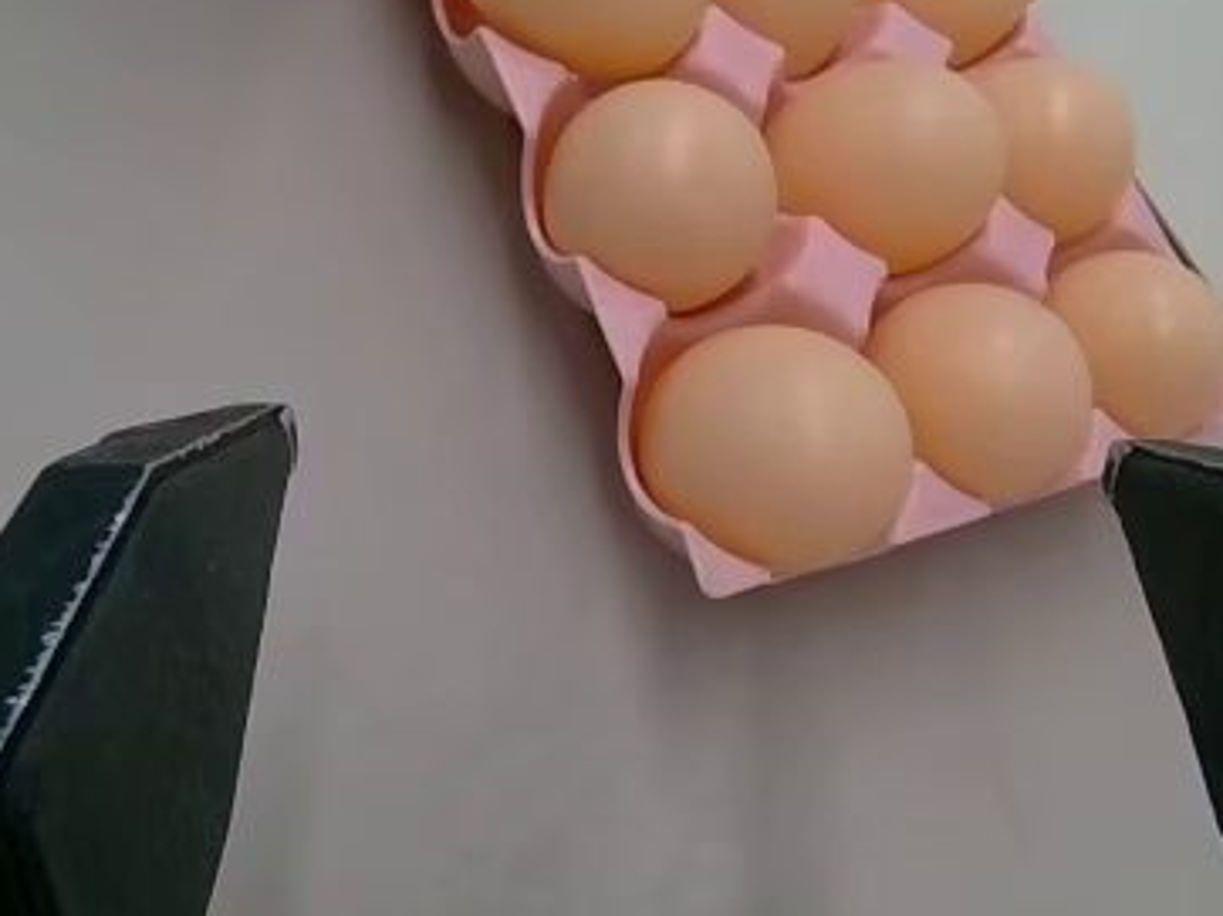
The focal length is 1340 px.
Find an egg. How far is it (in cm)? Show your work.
Position in the image: (775, 441)
Opposite edges: (666, 370), (893, 517)
Size in the image = √((893 - 666)² + (517 - 370)²) = 270 px
Physical size ≈ 4.2 cm
Depth = focal length · physical size / size in the image = 1340 · 4.2 / 270 = 20.8 cm
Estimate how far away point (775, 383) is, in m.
0.202
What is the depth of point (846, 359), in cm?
20.8
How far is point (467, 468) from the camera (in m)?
0.213
